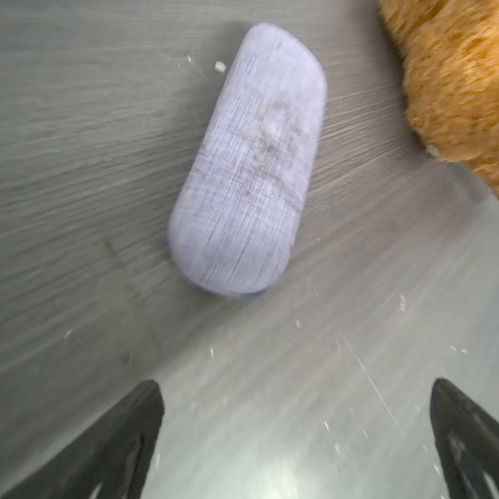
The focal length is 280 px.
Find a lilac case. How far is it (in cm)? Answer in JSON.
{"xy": [235, 217], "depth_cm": 12.2}
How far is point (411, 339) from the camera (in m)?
0.226
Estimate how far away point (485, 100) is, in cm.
22.5
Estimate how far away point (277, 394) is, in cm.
15.4
